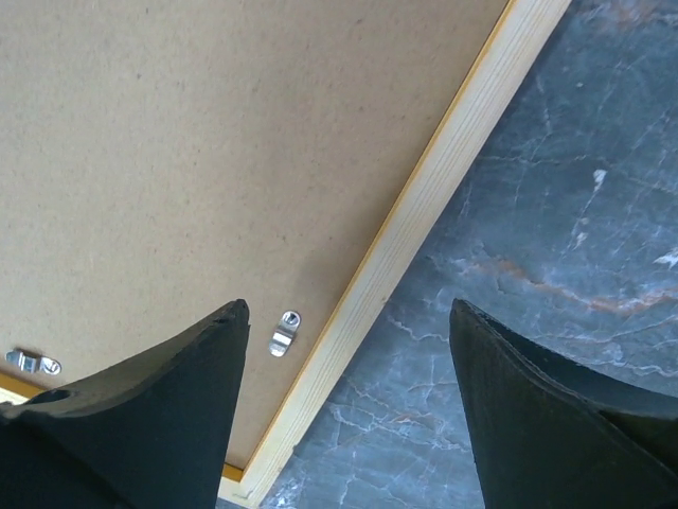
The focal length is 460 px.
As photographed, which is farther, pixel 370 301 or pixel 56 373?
pixel 56 373

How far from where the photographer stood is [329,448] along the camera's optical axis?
23.0 centimetres

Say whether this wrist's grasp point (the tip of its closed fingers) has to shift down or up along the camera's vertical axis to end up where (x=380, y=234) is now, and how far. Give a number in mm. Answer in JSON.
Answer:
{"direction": "up", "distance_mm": 25}

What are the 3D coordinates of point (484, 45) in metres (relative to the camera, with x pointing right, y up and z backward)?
(0.050, 0.071, -0.154)

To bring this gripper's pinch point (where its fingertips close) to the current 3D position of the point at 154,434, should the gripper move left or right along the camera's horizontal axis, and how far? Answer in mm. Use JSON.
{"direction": "left", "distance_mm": 35}

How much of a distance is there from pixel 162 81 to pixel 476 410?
0.497 ft

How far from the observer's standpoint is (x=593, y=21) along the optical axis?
5.99 inches

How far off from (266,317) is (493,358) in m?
0.12

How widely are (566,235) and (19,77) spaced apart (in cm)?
21.3

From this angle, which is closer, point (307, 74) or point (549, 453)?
point (549, 453)

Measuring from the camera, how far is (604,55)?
0.511 feet

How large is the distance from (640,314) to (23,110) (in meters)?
0.26

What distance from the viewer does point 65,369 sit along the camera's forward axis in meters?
0.21

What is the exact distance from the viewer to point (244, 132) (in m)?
0.17

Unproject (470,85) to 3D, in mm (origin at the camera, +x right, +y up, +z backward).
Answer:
(45, 58, -155)

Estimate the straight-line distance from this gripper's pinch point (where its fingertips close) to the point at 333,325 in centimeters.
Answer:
4.2

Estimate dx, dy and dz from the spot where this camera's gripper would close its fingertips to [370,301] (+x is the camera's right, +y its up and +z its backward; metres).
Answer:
(0.010, -0.001, -0.033)

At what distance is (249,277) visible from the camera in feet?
0.63

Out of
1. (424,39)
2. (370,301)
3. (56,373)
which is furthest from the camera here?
(56,373)

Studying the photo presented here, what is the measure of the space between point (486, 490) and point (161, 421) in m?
0.08

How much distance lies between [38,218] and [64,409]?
14.9 cm

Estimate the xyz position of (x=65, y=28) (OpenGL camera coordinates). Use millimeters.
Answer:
(-95, 78, -160)

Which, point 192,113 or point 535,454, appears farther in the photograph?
point 192,113

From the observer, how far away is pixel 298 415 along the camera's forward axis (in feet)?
0.67

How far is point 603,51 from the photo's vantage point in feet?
0.51

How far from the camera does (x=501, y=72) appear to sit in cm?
15.3

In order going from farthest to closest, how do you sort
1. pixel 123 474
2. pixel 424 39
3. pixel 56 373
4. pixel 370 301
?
pixel 56 373 > pixel 370 301 > pixel 424 39 > pixel 123 474
